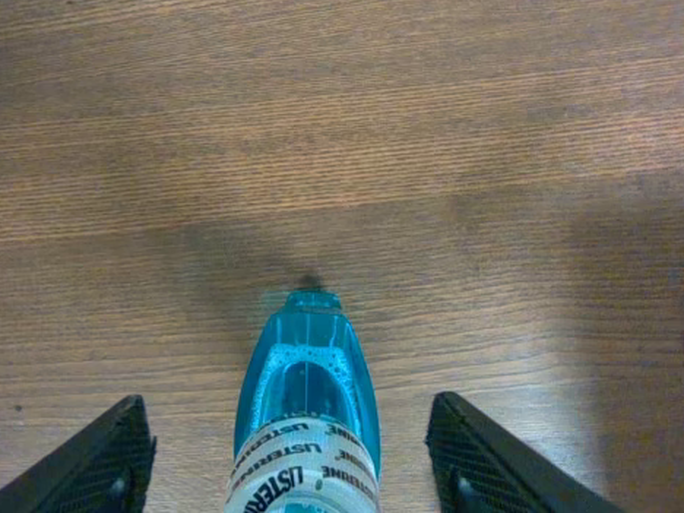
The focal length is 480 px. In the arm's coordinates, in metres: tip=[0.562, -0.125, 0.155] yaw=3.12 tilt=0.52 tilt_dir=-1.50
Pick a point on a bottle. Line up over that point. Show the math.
Bottle: pixel (306, 411)
Going straight down, the gripper lands at: (290, 418)
Gap right in the picture ≈ 0.003 m
Gap up in the picture ≈ -0.002 m
Picture right, in the arm's axes = (cos(yaw), sin(yaw)) = (cos(3.12), sin(3.12)) = (-1.000, 0.022)
Picture up, in the arm's axes = (-sin(yaw), cos(yaw)) = (-0.022, -1.000)
Move = gap right × picture right + gap up × picture up = 0.003 × (-1.000, 0.022) + (-0.002) × (-0.022, -1.000) = (-0.003, 0.002) m
New position = tip + move = (0.562, -0.125) + (-0.003, 0.002) = (0.559, -0.123) m
Length of the move = √((-0.003)² + 0.002²) = 0.004 m
Lined up before the move (within 0.02 m)? 0.004 < 0.02, so yes
